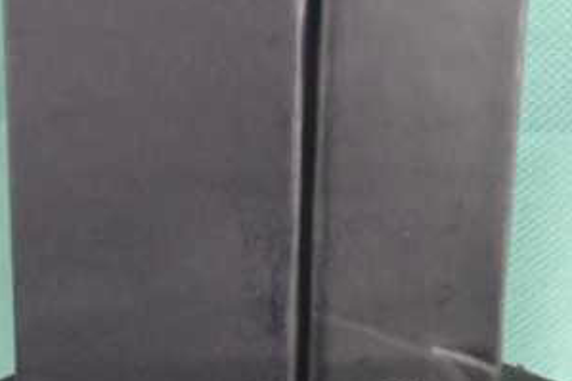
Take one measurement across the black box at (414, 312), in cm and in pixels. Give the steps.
True size ≈ 1.8 cm
Endpoints: (311, 309), (499, 315)
Apparent size = √((499 - 311)² + (315 - 309)²) = 188 px
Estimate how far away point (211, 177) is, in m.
0.112
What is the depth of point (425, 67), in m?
0.107
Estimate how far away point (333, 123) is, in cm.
10.9
